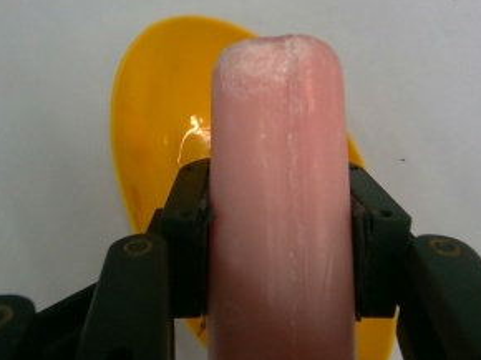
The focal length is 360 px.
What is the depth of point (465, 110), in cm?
18.5
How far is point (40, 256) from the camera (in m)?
0.153
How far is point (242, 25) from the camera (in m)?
0.184
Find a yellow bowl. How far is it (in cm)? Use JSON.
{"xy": [161, 120], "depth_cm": 12.7}
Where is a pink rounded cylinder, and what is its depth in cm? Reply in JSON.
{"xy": [281, 262], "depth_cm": 7.2}
